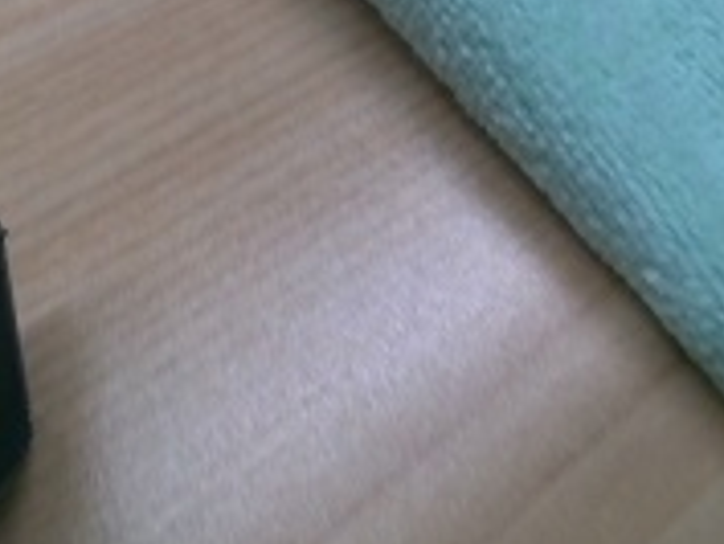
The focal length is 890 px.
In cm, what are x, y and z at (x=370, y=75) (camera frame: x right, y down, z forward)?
(0.1, -2.6, 11.6)

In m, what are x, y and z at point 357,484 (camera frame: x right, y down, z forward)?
(0.000, 0.023, 0.095)

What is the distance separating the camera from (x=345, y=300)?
0.103 meters

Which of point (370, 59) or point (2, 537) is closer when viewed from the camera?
point (2, 537)

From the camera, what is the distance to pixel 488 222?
0.107 m

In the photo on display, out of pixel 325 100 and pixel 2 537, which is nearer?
pixel 2 537

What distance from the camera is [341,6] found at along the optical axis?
0.120 metres

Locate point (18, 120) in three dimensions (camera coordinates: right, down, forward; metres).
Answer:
(-0.043, -0.019, 0.113)

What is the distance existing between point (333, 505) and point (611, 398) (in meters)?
0.033

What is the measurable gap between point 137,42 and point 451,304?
0.179 ft

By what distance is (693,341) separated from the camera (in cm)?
9.2

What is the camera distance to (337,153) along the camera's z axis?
11.1 cm

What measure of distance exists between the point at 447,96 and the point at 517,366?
0.119 feet

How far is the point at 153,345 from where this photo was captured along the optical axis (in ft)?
0.331

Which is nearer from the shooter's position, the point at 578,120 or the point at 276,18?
the point at 578,120

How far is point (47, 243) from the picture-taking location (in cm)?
10.6

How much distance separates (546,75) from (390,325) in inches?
1.29

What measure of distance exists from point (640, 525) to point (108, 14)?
9.2 centimetres

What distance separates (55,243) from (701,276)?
0.073 m

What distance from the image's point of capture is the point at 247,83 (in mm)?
115

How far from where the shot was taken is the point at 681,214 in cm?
9.2
